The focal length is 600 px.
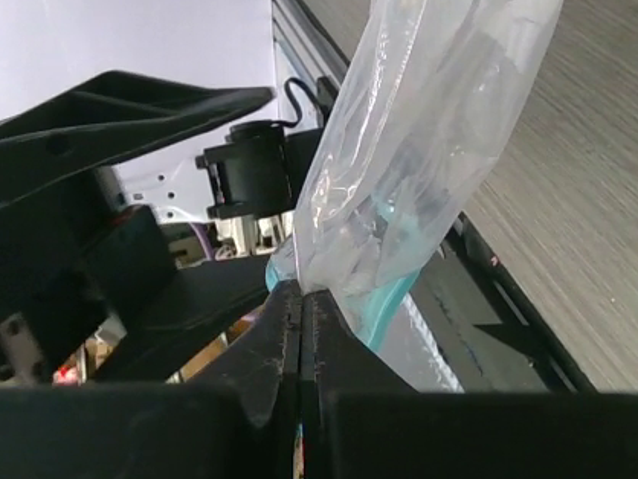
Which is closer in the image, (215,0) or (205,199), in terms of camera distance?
(205,199)

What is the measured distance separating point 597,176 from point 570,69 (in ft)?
0.169

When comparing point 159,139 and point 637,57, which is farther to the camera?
point 637,57

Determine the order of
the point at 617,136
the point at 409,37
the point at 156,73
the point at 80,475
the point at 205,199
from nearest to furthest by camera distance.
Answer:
1. the point at 80,475
2. the point at 409,37
3. the point at 617,136
4. the point at 205,199
5. the point at 156,73

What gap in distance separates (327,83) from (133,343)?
0.444 meters

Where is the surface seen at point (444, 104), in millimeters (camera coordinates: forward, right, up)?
(164, 35, 37)

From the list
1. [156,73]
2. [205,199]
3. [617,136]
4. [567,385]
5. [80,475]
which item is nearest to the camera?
[80,475]

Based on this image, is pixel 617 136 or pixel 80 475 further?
pixel 617 136

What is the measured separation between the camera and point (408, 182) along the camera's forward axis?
177 millimetres

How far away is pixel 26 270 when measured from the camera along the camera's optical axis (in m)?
0.219

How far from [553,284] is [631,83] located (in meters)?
0.127

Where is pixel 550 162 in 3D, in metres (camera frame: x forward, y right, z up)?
(0.308, 0.120, 0.040)

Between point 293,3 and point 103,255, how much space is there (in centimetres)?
56.4

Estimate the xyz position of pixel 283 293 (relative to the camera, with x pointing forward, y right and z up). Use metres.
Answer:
(0.130, -0.008, -0.012)

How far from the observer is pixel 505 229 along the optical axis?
0.367m

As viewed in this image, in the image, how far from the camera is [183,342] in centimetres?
24.2

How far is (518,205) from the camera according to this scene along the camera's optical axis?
348 mm

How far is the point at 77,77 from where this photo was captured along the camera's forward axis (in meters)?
0.773

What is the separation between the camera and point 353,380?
0.268 feet

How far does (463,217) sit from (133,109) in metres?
0.274

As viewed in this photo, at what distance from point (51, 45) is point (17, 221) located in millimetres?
610

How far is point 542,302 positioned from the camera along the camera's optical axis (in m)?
0.350

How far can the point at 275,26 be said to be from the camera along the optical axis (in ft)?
2.628
